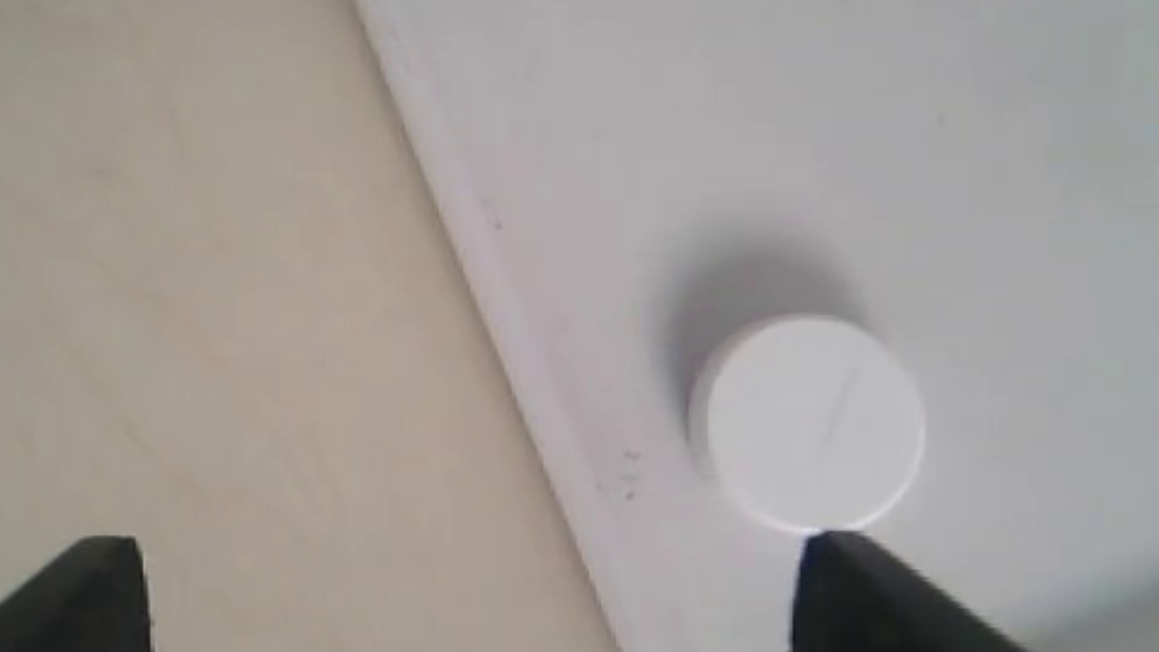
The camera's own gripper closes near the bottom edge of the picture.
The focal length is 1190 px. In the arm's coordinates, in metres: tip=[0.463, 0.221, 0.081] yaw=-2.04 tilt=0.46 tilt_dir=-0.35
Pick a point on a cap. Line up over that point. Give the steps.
Cap: at (808, 427)
Where the gripper would land: (490, 525)
Gap right in the picture ≈ 0.055 m
Gap up in the picture ≈ 0.020 m
Picture right, in the arm's axes = (cos(yaw), sin(yaw)) = (cos(-2.04), sin(-2.04)) = (-0.452, -0.892)
Picture up, in the arm's axes = (-sin(yaw), cos(yaw)) = (0.892, -0.452)
Move = gap right × picture right + gap up × picture up = 0.055 × (-0.452, -0.892) + 0.020 × (0.892, -0.452) = (-0.007, -0.058) m
Target = tip + move = (0.463, 0.221) + (-0.007, -0.058) = (0.456, 0.163) m
Distance to move = √((-0.007)² + (-0.058)²) = 0.058 m
Lined up to begin with (within 0.02 m)? 0.058 ≥ 0.02, so no
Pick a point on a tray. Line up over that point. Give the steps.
Tray: at (949, 20)
Where the gripper would land: (490, 525)
Gap right in the picture ≈ 0.085 m
Gap up in the picture ≈ 0.097 m
Picture right, in the arm's axes = (cos(yaw), sin(yaw)) = (cos(-2.04), sin(-2.04)) = (-0.452, -0.892)
Picture up, in the arm's axes = (-sin(yaw), cos(yaw)) = (0.892, -0.452)
Move = gap right × picture right + gap up × picture up = 0.085 × (-0.452, -0.892) + 0.097 × (0.892, -0.452) = (0.048, -0.120) m
Target = tip + move = (0.463, 0.221) + (0.048, -0.120) = (0.511, 0.101) m
Distance to move = √(0.048² + (-0.120)²) = 0.129 m
Lined up to begin with (within 0.02 m)? 0.129 ≥ 0.02, so no
